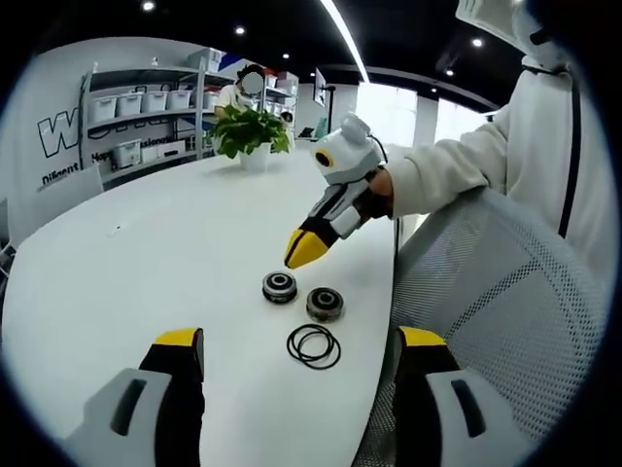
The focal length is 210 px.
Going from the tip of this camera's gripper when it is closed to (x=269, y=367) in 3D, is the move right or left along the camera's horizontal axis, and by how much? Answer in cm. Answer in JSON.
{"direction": "left", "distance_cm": 3.9}

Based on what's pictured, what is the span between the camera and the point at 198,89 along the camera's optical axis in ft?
5.783

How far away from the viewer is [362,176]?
0.228 meters

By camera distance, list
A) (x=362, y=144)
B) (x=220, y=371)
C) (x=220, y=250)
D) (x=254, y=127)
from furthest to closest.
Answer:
(x=254, y=127), (x=220, y=250), (x=362, y=144), (x=220, y=371)

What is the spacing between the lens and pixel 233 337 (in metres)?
0.190

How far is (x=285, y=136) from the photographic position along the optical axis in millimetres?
843

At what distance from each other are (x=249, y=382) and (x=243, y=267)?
176 mm

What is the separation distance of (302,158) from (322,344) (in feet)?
4.255

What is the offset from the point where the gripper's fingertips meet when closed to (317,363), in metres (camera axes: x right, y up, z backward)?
(0.007, -0.064, -0.058)

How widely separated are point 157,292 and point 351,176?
0.301 metres

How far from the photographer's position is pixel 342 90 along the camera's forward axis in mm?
4616

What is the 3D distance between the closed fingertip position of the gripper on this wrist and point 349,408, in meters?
0.098

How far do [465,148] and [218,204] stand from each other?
0.552 metres

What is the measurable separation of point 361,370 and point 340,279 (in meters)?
0.140

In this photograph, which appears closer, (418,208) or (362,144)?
(362,144)

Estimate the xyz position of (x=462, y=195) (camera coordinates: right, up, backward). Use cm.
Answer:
(25.2, 6.8, -25.8)

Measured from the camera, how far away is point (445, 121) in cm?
384.2

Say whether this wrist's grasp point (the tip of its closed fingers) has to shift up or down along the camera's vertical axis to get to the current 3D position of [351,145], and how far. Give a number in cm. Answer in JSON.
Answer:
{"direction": "up", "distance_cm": 16.7}

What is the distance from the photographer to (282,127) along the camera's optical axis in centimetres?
81.2

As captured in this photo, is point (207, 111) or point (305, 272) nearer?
point (305, 272)

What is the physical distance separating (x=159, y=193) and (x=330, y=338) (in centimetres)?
73.0

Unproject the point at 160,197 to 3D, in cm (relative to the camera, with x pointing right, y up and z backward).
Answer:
(-47.8, 12.9, -54.4)

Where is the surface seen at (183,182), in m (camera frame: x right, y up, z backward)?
(-0.496, 0.221, -0.701)

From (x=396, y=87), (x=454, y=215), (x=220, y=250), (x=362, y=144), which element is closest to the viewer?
(x=362, y=144)

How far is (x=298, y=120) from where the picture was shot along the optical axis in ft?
17.059

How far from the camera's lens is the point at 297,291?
0.856 feet

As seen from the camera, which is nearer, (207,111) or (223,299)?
(223,299)
